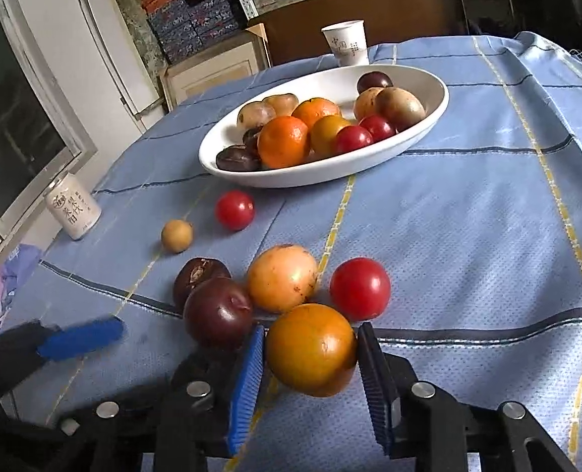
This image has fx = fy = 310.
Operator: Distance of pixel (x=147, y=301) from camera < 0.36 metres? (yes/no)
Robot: yes
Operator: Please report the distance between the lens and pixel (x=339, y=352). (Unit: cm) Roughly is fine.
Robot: 11 centimetres
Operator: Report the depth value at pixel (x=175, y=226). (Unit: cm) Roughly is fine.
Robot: 24 centimetres
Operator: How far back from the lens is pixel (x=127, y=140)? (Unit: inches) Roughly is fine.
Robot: 55 inches
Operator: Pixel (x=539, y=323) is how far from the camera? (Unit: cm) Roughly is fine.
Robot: 11 centimetres
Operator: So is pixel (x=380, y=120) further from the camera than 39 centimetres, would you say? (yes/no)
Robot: no
